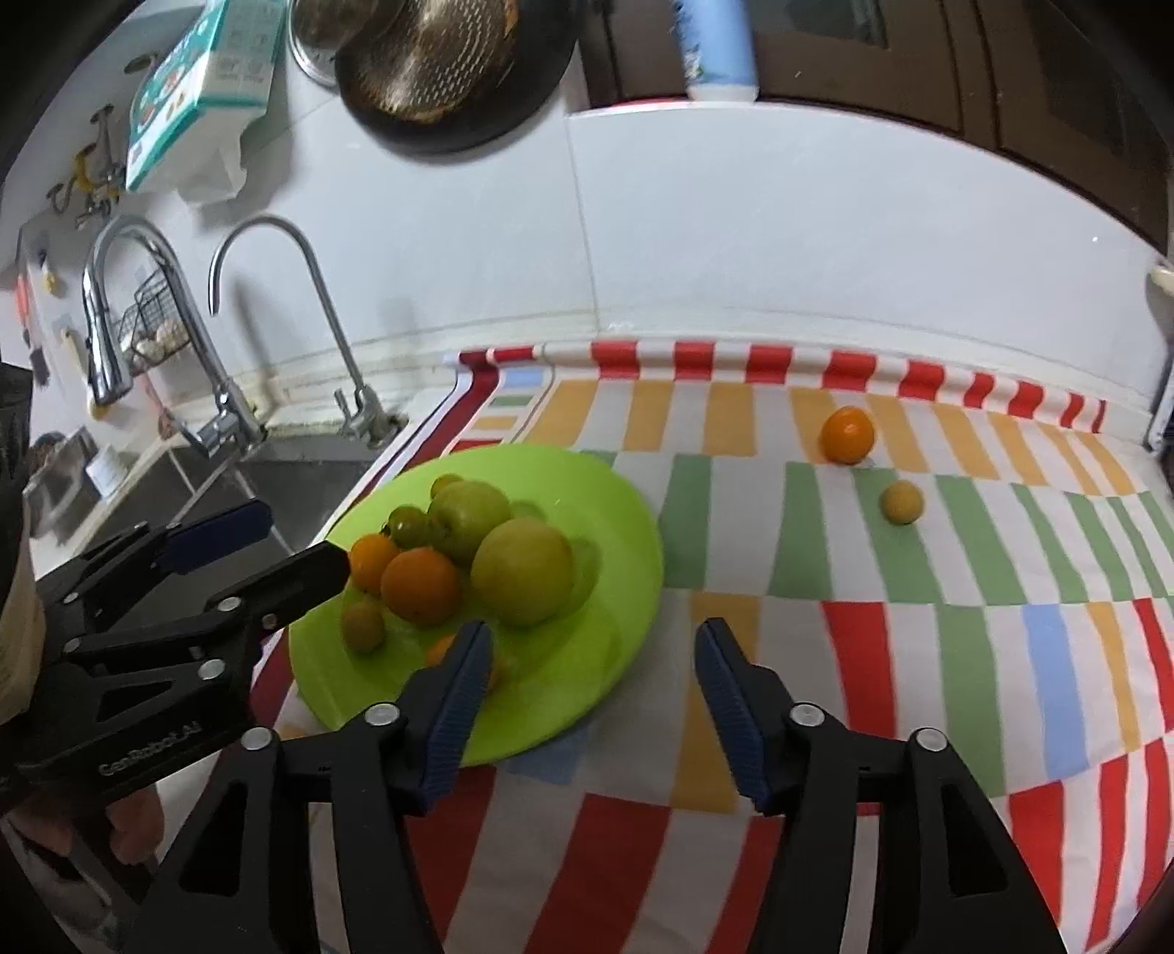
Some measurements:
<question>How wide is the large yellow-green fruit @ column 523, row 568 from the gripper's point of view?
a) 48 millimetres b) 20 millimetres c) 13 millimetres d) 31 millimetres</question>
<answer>a</answer>
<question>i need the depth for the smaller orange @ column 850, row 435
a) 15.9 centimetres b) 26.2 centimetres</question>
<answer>b</answer>
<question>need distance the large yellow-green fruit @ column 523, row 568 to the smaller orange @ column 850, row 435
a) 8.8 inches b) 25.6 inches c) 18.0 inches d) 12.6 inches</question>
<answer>a</answer>
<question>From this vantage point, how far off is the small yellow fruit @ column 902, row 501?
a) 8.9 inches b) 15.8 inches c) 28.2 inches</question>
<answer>a</answer>
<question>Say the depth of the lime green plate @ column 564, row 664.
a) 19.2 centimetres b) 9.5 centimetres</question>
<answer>a</answer>
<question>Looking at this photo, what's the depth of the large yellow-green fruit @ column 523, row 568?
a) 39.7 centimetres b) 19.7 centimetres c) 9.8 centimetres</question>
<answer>b</answer>
